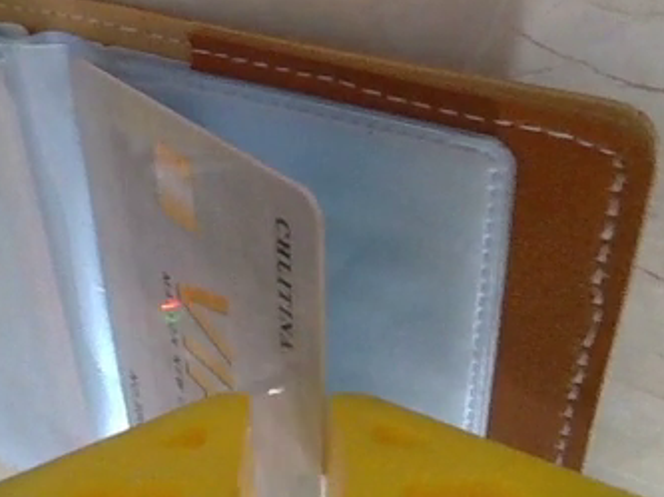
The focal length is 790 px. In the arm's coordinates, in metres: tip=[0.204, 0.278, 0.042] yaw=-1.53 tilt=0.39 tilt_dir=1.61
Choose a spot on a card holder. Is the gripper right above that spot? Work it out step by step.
Card holder: pixel (563, 234)
Spot straight below the gripper: (308, 394)
Gap right in the picture: about 0.026 m
Gap up in the picture: about 0.021 m
Picture right, in the arm's axes = (cos(yaw), sin(yaw)) = (cos(-1.53), sin(-1.53)) = (0.041, -0.999)
Picture up, in the arm's axes = (-sin(yaw), cos(yaw)) = (0.999, 0.041)
Move = gap right * picture right + gap up * picture up = 0.026 * (0.041, -0.999) + 0.021 * (0.999, 0.041) = (0.022, -0.025) m
Goal = tip + move = (0.204, 0.278) + (0.022, -0.025) = (0.226, 0.253) m
Length of the move = sqrt(0.022^2 + (-0.025)^2) = 0.033 m
Lined up (within 0.02 m)? 0.033 >= 0.02, so no
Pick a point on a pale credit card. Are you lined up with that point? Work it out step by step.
Pale credit card: pixel (218, 234)
Spot straight below the gripper: (308, 394)
Gap right in the picture: about -0.015 m
Gap up in the picture: about 0.017 m
Picture right, in the arm's axes = (cos(yaw), sin(yaw)) = (cos(-1.53), sin(-1.53)) = (0.041, -0.999)
Picture up, in the arm's axes = (-sin(yaw), cos(yaw)) = (0.999, 0.041)
Move = gap right * picture right + gap up * picture up = -0.015 * (0.041, -0.999) + 0.017 * (0.999, 0.041) = (0.016, 0.016) m
Goal = tip + move = (0.204, 0.278) + (0.016, 0.016) = (0.220, 0.294) m
Length of the move = sqrt(0.016^2 + 0.016^2) = 0.023 m
Lined up (within 0.02 m)? 0.023 >= 0.02, so no
